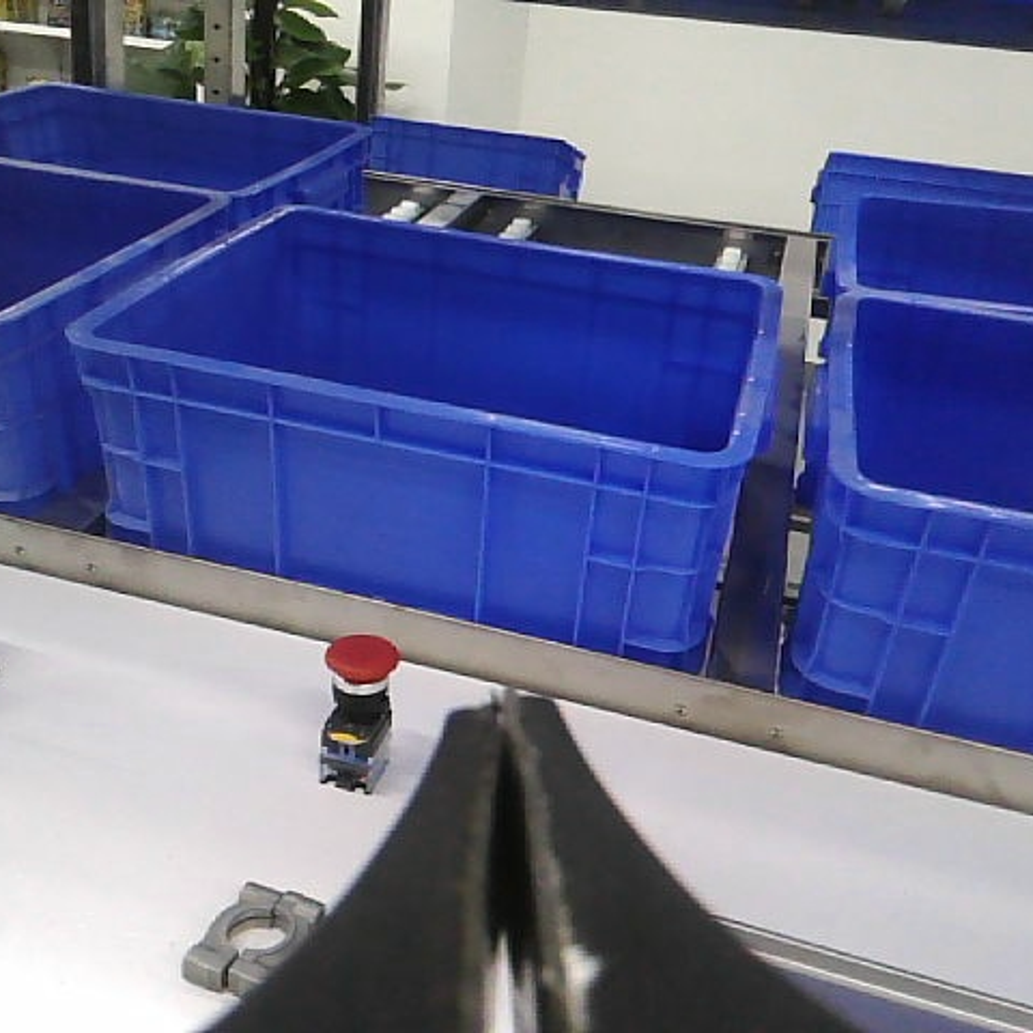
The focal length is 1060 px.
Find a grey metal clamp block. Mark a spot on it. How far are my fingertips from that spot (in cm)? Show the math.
Where the fingertips would meet: pixel (511, 782), depth ~ 11.7 cm
Grey metal clamp block: pixel (216, 967), depth ~ 43.3 cm
Ahead = object depth - fingertip depth = 43.3 - 11.7 = 31.6 cm
Right of the fingertips ~ -11.2 cm
Down from the fingertips ~ 16.1 cm
Total distance = sqrt(ahead**2 + right**2 + down**2) = sqrt(31.6**2 + (-11.2)**2 + 16.1**2) = 37.2 cm
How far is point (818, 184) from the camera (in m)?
1.78
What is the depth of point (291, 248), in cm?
90.2
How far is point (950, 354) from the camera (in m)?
0.80
